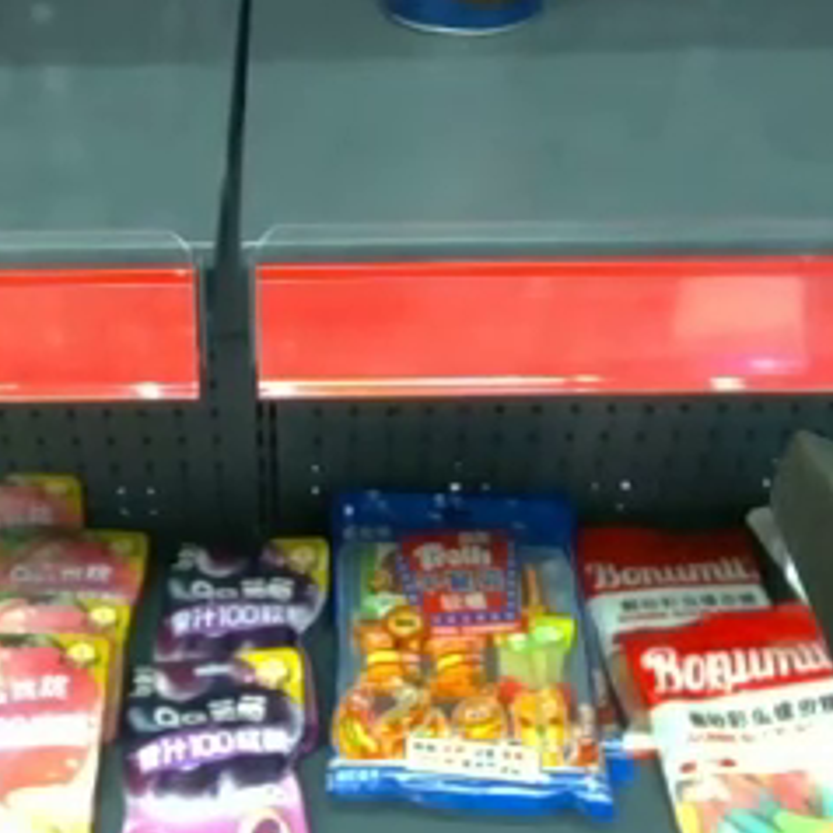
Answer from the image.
Query: To widen the gap between the purple packet at column 211, row 712 and the red-and-white packet at column 782, row 803 by nudging only the red-and-white packet at column 782, row 803, which side of the red-and-white packet at column 782, row 803 do you touch, left or right, in the camera's view? Format: JSON
Result: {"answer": "left"}
Query: Approaching the blue packet at column 470, row 729 to sweep it over to the red-and-white packet at column 782, row 803: come at it from the left or right, in camera terms? Format: JSON
Result: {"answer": "left"}
Query: Exchanging the purple packet at column 211, row 712 with the blue packet at column 470, row 729, does the purple packet at column 211, row 712 travel toward the image's left or right side? Format: JSON
Result: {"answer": "right"}
